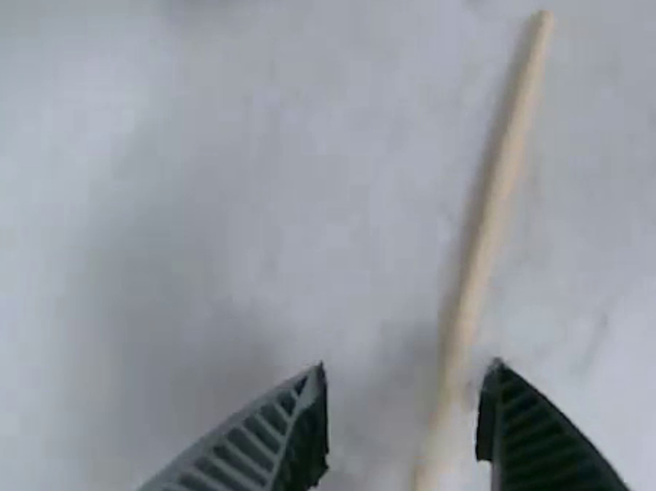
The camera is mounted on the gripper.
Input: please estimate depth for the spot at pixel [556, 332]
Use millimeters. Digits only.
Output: 149
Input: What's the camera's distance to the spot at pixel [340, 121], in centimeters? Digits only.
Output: 16.3
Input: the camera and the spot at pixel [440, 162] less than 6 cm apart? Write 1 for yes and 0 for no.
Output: 0
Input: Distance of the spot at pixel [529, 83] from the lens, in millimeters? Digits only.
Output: 146
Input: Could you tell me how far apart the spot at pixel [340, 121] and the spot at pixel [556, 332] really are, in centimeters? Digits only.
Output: 7.2
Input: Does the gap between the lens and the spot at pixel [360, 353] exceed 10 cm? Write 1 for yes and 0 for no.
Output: 1
